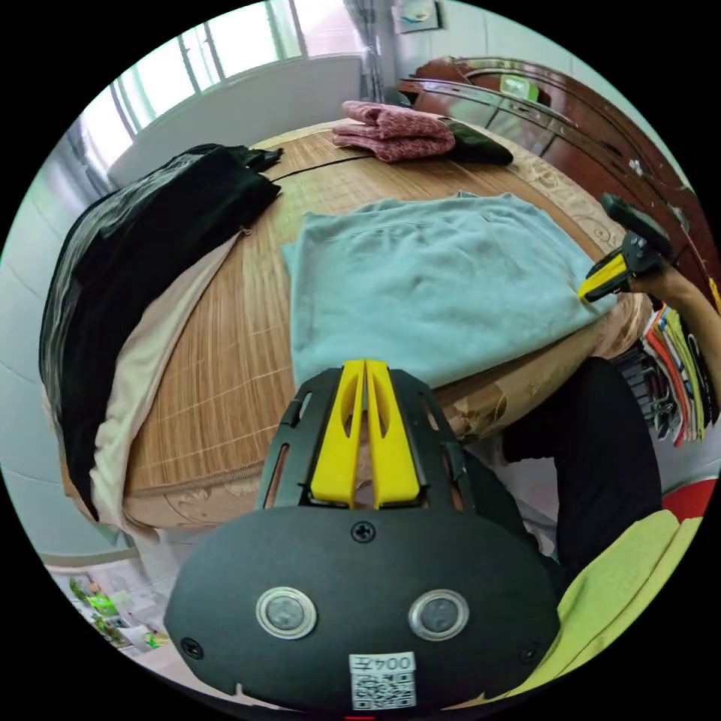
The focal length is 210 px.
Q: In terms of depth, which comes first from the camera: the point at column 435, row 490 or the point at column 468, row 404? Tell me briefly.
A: The nearer one is the point at column 435, row 490.
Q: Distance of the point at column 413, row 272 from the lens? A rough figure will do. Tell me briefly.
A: Estimated at 0.26 meters.
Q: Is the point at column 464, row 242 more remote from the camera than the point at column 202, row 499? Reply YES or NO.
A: YES.
